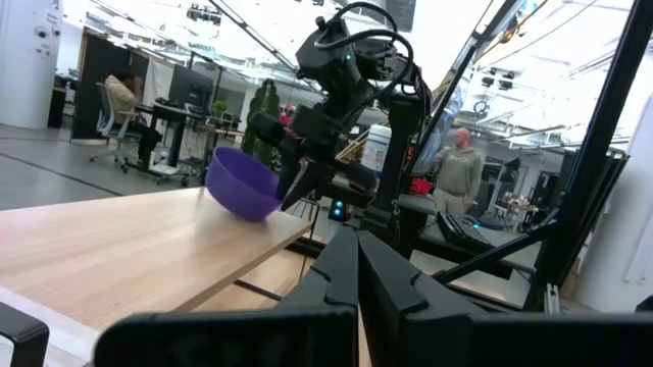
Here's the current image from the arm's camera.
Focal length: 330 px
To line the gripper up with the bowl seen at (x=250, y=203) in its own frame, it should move 4.5 in to the left and 4.5 in down.
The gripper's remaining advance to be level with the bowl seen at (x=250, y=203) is 12.0 in.
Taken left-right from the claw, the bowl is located 4.5 in to the left.
